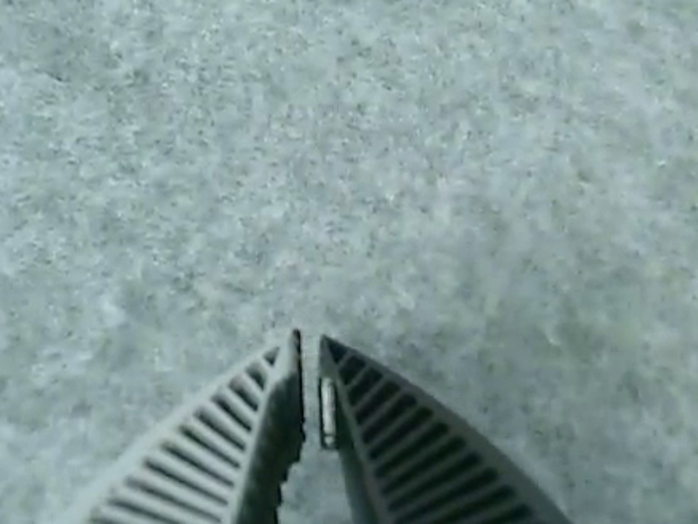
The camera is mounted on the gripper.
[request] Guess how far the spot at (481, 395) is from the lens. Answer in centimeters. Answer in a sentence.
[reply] In this image, the depth of the spot at (481, 395) is roughly 15 cm.
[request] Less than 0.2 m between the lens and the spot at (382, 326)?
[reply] yes
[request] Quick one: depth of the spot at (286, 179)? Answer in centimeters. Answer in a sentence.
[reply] From the lens, the spot at (286, 179) is about 16 cm away.
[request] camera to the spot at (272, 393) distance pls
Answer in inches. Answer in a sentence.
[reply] The spot at (272, 393) appears at a camera distance of 4 in.
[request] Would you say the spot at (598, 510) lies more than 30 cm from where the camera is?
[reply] no
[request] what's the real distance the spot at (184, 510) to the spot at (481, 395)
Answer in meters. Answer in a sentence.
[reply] Going straight from the spot at (184, 510) to the spot at (481, 395) covers 0.08 m.
